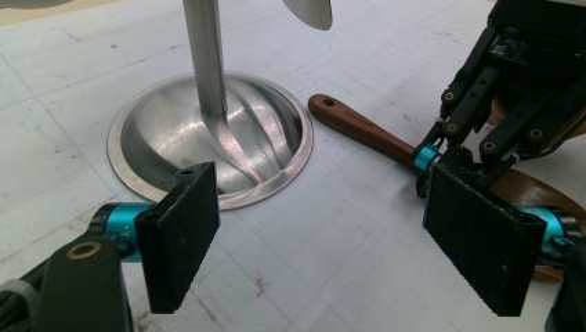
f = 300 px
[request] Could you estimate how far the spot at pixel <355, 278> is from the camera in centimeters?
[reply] 16.6 centimeters or so.
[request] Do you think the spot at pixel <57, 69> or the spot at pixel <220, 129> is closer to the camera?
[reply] The spot at pixel <220, 129>, it seems.
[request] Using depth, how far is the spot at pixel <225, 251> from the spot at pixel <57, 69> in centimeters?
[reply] Just about 22.9 centimeters.
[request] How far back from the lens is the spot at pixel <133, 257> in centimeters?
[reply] Close to 7.5 centimeters.
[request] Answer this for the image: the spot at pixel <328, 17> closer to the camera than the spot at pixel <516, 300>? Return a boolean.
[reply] False
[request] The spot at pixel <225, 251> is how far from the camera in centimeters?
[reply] Maybe 16.8 centimeters.
